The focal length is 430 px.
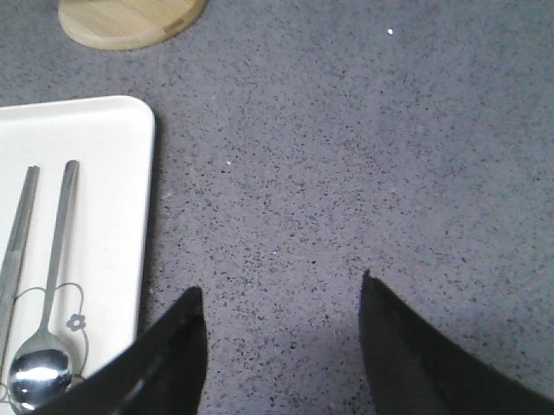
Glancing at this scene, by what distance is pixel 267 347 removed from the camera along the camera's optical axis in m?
0.252

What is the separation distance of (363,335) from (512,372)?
0.175m

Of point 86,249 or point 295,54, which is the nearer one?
point 86,249

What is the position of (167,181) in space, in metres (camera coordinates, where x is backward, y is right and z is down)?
(-0.324, -0.081, -0.012)

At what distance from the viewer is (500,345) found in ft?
0.806

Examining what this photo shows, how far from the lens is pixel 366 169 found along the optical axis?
1.049 feet

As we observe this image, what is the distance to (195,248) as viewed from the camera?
291 millimetres

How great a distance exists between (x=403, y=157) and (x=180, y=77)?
20.9 cm

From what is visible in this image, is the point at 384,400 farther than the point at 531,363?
No

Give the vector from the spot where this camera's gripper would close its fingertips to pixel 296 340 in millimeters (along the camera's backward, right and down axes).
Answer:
(-137, 10, 53)

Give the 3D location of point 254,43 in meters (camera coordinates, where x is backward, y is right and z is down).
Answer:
(-0.408, -0.018, -0.147)

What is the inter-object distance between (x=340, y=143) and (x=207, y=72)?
0.476 ft

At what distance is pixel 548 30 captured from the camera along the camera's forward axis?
0.393m

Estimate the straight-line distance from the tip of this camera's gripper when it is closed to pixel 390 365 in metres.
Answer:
0.033

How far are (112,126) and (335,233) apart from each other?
0.674ft

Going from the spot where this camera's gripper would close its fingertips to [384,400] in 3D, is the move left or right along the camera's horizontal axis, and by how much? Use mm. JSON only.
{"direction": "right", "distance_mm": 22}

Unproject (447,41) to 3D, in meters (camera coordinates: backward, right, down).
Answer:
(-0.394, 0.159, -0.144)

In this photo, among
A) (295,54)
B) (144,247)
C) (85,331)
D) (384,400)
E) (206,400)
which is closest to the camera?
(384,400)

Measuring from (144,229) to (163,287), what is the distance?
0.042 m

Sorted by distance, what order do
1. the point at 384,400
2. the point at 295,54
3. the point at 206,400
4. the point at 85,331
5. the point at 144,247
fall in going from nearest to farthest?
the point at 384,400
the point at 206,400
the point at 85,331
the point at 144,247
the point at 295,54

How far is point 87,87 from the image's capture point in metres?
0.385

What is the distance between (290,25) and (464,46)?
16.2cm

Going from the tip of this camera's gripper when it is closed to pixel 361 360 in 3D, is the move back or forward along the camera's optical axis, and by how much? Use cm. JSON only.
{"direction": "forward", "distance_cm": 12.9}

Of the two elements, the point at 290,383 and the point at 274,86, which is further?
the point at 274,86

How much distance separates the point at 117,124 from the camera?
0.357 m

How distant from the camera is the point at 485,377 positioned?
6.9cm

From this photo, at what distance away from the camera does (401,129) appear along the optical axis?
339mm
